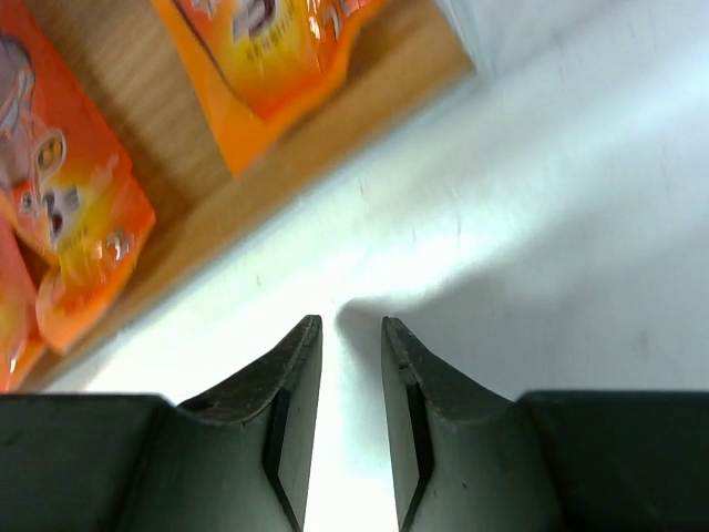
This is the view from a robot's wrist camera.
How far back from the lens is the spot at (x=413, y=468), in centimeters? About 6.5 centimeters.
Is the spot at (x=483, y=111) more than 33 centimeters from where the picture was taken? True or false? False.
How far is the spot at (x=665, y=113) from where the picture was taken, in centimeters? About 12.0 centimeters.
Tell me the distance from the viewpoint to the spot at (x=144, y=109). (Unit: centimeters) About 17.6 centimeters.
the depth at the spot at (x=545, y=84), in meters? About 0.131 meters.
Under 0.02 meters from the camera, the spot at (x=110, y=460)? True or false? False.
